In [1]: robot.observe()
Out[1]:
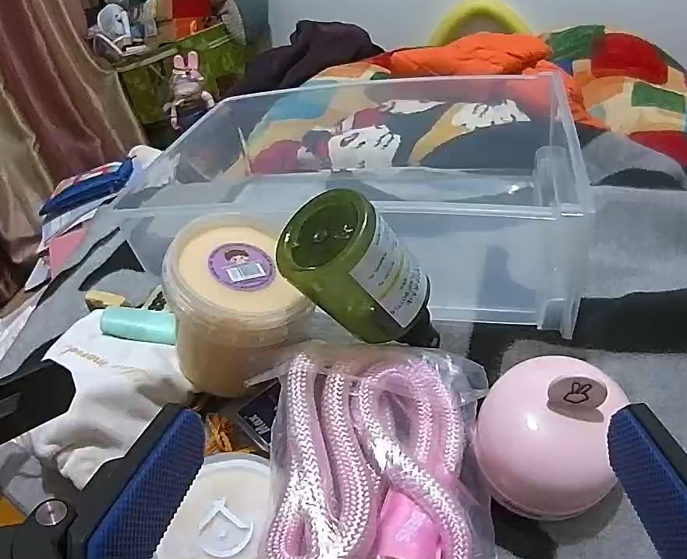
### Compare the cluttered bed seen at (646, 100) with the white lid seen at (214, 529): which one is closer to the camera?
the white lid

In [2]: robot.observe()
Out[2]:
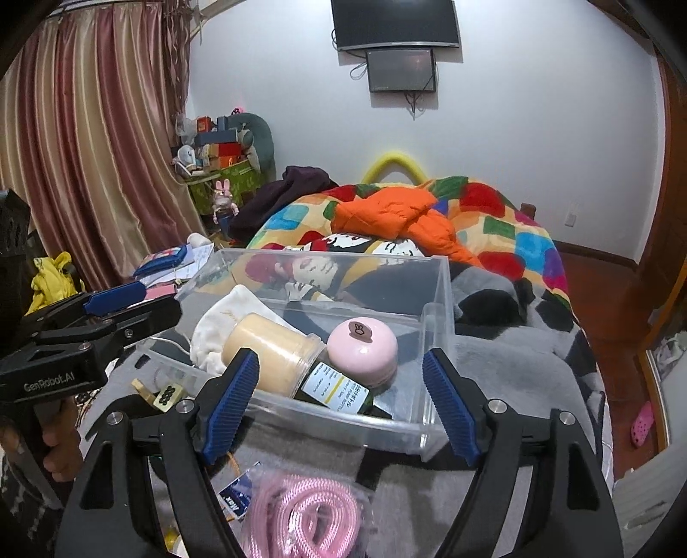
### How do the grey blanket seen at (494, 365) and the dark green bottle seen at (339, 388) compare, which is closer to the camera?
the dark green bottle

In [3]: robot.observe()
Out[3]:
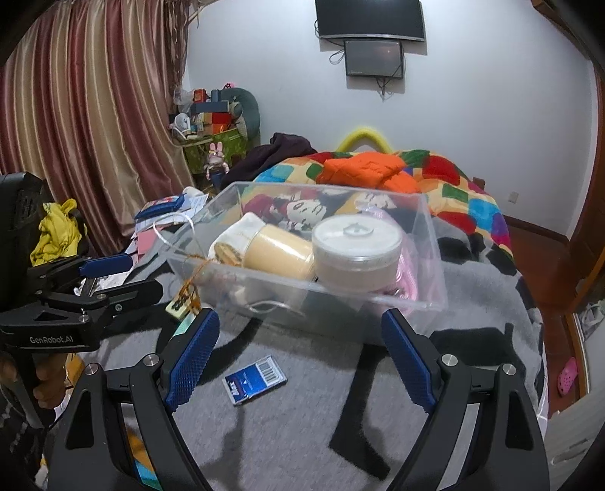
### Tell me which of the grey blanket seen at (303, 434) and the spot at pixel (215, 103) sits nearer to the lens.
the grey blanket seen at (303, 434)

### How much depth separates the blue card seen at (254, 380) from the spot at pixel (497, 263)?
approx. 17.4 cm

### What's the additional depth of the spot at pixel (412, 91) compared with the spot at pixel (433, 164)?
approx. 45.5 cm

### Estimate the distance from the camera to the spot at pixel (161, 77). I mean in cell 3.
approx. 132.1 cm

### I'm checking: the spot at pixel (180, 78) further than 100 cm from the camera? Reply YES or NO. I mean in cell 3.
YES

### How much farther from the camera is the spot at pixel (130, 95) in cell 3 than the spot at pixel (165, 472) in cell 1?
100.8 cm

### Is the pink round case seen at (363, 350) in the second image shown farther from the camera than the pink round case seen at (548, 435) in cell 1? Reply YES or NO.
YES

